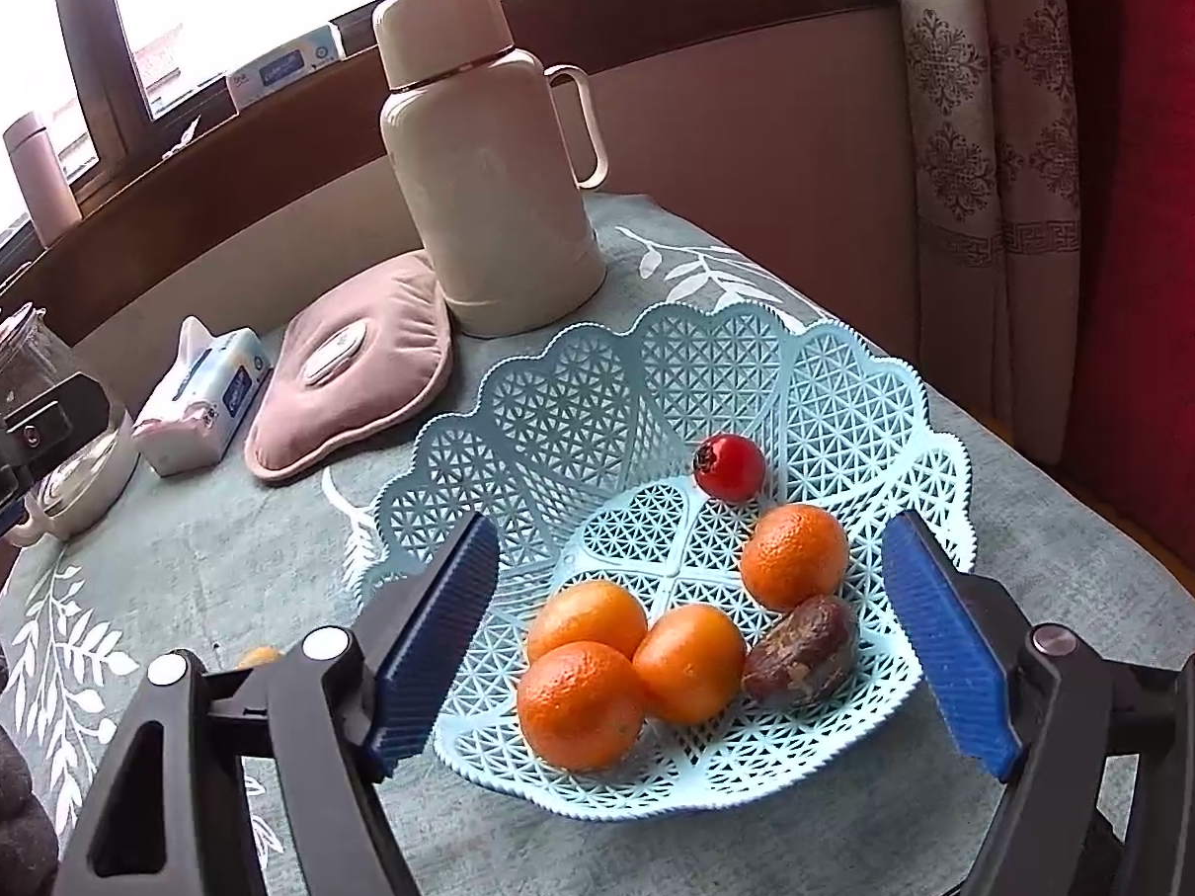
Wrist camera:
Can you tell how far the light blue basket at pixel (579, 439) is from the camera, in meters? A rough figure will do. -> About 0.28 m from the camera.
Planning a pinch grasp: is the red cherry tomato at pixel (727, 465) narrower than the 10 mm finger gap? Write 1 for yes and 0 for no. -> 0
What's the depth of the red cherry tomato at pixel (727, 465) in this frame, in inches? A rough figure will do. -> About 10 in from the camera.
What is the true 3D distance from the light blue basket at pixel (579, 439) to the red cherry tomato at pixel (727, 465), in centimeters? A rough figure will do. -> I'd say 8 cm.
